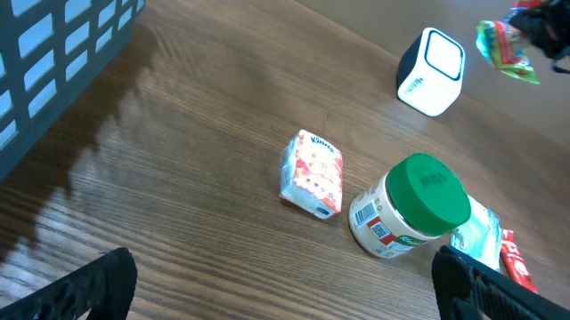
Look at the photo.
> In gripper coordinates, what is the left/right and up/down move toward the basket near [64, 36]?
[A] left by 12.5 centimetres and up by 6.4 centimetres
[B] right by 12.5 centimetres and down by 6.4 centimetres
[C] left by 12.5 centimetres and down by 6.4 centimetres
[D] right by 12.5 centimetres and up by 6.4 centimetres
A
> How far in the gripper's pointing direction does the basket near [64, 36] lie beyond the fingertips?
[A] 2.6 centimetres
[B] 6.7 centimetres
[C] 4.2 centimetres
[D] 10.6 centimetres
D
